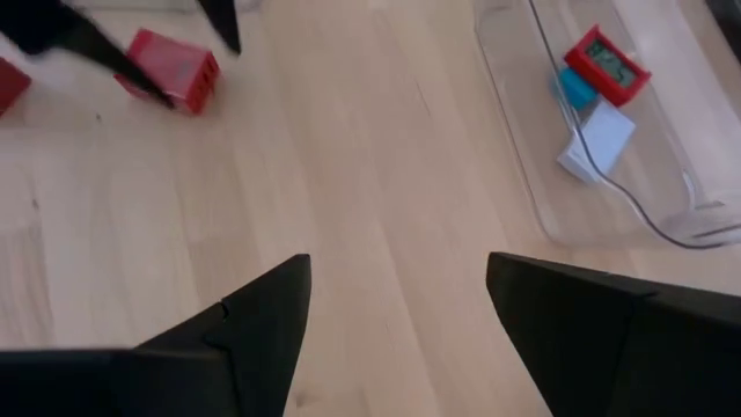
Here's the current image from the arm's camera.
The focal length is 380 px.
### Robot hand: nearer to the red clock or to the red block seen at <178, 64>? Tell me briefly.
Should be the red block.

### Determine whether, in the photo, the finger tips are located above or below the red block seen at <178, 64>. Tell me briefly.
In the photo, the finger tips are below the red block seen at <178, 64>.

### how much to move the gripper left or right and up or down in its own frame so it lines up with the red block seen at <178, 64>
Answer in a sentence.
The sideways and vertical offset from the gripper's axis to the red block seen at <178, 64> is 0.151 m left and 0.058 m up.

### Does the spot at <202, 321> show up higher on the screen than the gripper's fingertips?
No.

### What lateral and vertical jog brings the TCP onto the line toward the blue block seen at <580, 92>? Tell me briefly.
0.168 m right and 0.037 m up in the tool frame.

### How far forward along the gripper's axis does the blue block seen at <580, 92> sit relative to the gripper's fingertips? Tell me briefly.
0.236 m or so.

